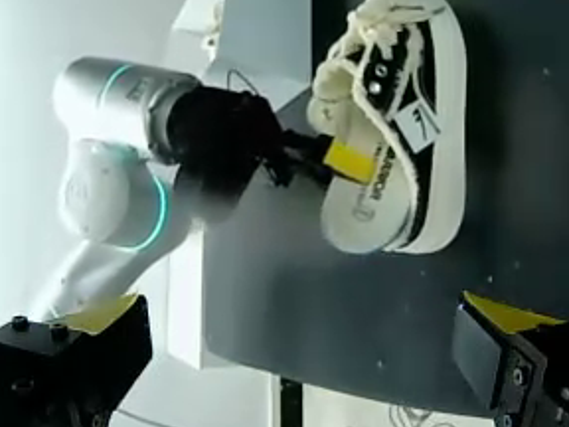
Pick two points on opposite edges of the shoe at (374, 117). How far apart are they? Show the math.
Physical span ≈ 13.4 cm
Edges: (307, 117), (465, 117)
Span in pixels = 465 - 307 = 158 px
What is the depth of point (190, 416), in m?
1.450
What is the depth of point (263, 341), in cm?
55.1
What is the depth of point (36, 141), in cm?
138.0
